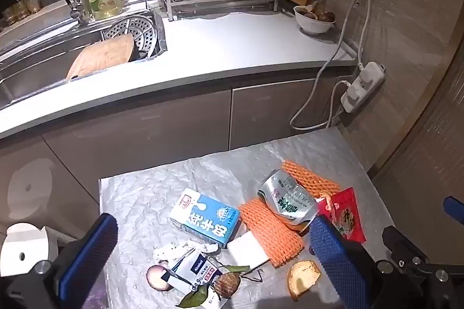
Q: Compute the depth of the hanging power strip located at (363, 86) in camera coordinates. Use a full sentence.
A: Relative to the camera, the hanging power strip located at (363, 86) sits at a depth of 47.7 centimetres.
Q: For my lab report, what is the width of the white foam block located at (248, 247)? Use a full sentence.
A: The white foam block located at (248, 247) has a width of 5.0 centimetres.
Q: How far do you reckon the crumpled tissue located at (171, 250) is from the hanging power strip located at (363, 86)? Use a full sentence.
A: Measured point to point, the crumpled tissue located at (171, 250) and the hanging power strip located at (363, 86) are 55.3 centimetres apart.
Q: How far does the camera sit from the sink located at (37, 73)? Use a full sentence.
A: The distance between the lens and the sink located at (37, 73) is 70.8 centimetres.
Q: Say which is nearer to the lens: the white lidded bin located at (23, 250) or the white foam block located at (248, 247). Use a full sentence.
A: In the comparison between the white lidded bin located at (23, 250) and the white foam block located at (248, 247), the closer to the camera is the white foam block.
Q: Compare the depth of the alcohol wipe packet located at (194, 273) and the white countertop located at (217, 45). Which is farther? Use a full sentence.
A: Of the alcohol wipe packet located at (194, 273) and the white countertop located at (217, 45), the one with the larger depth is the white countertop.
